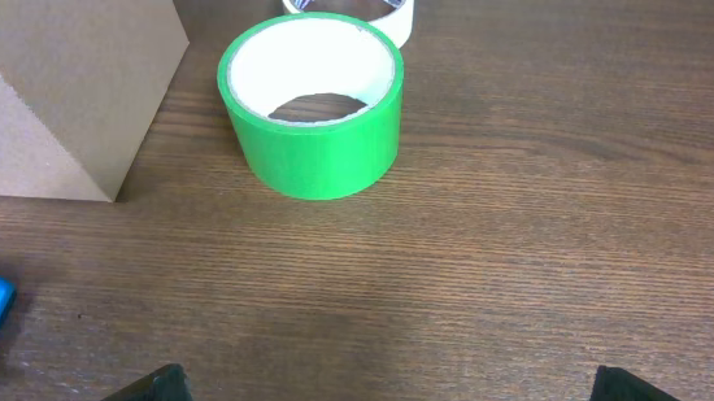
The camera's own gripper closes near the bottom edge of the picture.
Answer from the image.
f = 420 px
- For the fingertips to meet the green tape roll at pixel 312,105, what sideways, vertical and forward/back shift is required? (Unit: cm)
- Left: 5.2 centimetres; up: 3.4 centimetres; forward: 19.7 centimetres.
